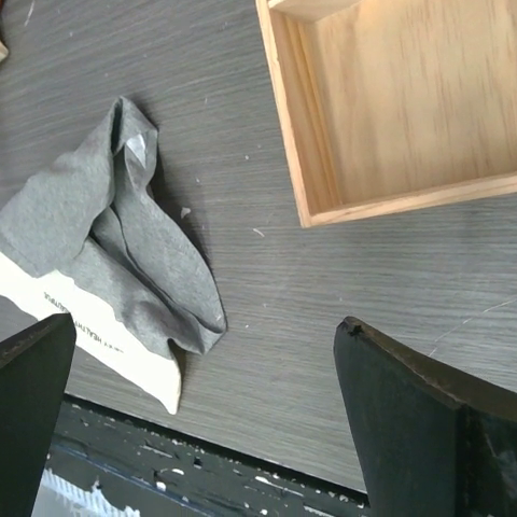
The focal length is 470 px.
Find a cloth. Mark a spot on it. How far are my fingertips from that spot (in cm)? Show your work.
Where the fingertips would meet: pixel (200, 321), depth ≈ 14.9 cm
Cloth: pixel (83, 228), depth ≈ 39.5 cm
Ahead = object depth - fingertip depth = 39.5 - 14.9 = 24.6 cm
Right of the fingertips ≈ -10.4 cm
Down from the fingertips ≈ -4.8 cm
Straight-line distance = √(ahead² + right² + down²) = √(24.6² + (-10.4)² + (-4.8)²) = 27.1 cm
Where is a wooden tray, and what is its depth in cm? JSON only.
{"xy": [455, 101], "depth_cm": 23.0}
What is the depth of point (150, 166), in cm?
34.7
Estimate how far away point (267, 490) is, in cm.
36.0
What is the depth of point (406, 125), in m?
0.246
